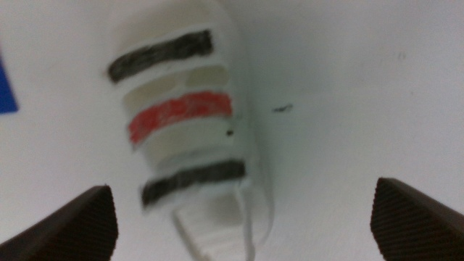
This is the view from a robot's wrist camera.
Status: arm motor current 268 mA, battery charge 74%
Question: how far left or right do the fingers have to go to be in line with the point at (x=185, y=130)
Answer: Left: 2.5 cm

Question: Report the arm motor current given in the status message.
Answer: 268 mA

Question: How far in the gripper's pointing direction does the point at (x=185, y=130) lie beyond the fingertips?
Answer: 2.7 cm

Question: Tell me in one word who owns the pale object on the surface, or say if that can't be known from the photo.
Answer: Unknown

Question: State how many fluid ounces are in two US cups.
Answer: There are 16 US fluid ounces in two US cups.

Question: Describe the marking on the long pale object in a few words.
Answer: Black and red stripes across it

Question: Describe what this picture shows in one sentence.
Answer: A blurry close-up shows a pale, elongated object with black and red bands lying on a light surface, with dark gripper fingers at the bottom corners and a bit of blue at the left edge.

